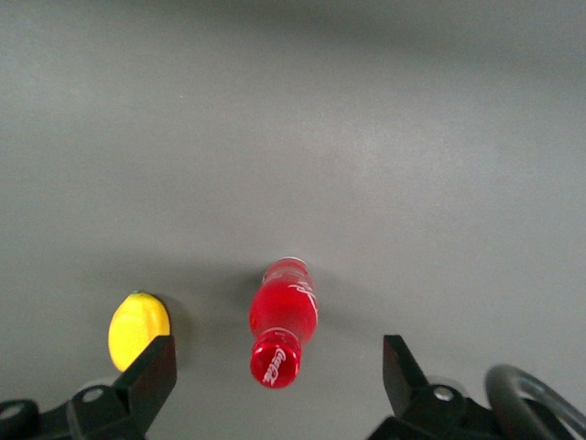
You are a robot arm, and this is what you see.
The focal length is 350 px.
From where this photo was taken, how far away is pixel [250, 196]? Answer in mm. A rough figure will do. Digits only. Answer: 356
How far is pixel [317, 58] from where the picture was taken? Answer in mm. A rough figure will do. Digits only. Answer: 346
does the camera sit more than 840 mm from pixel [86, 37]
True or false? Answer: false
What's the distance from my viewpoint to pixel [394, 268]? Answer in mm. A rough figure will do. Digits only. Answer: 362
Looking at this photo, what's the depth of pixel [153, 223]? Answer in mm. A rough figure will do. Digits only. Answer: 358
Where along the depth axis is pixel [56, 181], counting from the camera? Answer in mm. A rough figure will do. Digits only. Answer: 355
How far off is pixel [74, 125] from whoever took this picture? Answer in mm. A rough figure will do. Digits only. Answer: 350
